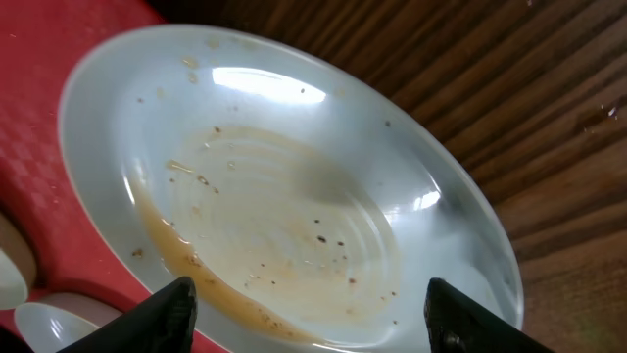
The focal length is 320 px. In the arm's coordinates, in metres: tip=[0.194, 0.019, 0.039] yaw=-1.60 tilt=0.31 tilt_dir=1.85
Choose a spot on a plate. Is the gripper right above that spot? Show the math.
Plate: pixel (266, 185)
Spot straight below the gripper: (336, 223)
Gap right in the picture ~ -0.029 m
Gap up in the picture ~ 0.010 m
Picture right, in the arm's axes = (cos(yaw), sin(yaw)) = (cos(-1.60), sin(-1.60)) = (-0.029, -1.000)
Picture up, in the arm's axes = (-sin(yaw), cos(yaw)) = (1.000, -0.029)
Move = gap right * picture right + gap up * picture up = -0.029 * (-0.029, -1.000) + 0.010 * (1.000, -0.029) = (0.011, 0.029) m
Target = tip + move = (0.194, 0.019) + (0.011, 0.029) = (0.205, 0.048) m
Distance to move = sqrt(0.011**2 + 0.029**2) = 0.031 m
Lined up (within 0.02 m)? 0.031 >= 0.02, so no
